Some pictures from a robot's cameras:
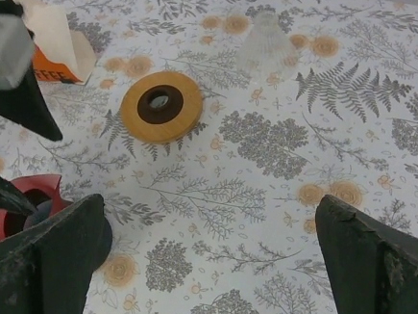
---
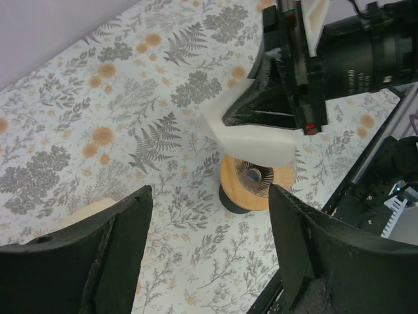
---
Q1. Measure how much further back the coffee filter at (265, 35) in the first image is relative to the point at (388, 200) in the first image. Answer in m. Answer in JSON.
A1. {"estimate_m": 0.112}

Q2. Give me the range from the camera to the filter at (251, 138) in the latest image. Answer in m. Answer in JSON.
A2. {"estimate_m": 0.256}

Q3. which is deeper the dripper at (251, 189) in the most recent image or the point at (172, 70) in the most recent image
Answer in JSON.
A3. {"estimate": "point at (172, 70) in the most recent image"}

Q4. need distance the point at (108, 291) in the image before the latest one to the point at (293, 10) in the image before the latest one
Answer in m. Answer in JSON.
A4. {"estimate_m": 0.496}

